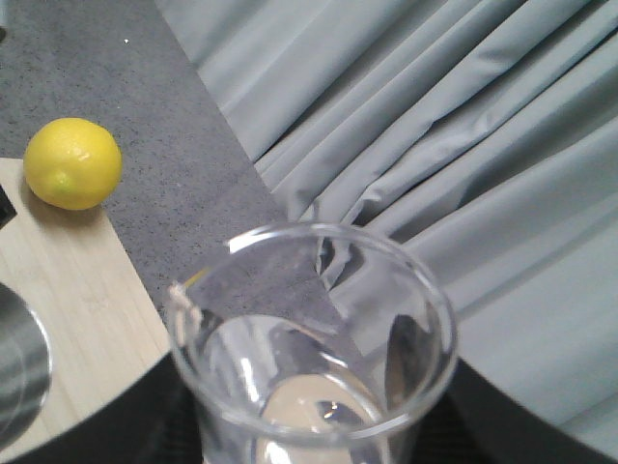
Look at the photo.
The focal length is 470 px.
Estimate how far from the lens the surface at <383, 444> is.
Roughly 7 centimeters from the viewpoint.
Estimate how far from the lens the surface at <238, 194> is.
Roughly 65 centimeters from the viewpoint.
Estimate how far from the lens the surface at <152, 385> is.
Roughly 8 centimeters from the viewpoint.
Estimate how far from the lens the surface at <142, 310> is.
Roughly 38 centimeters from the viewpoint.
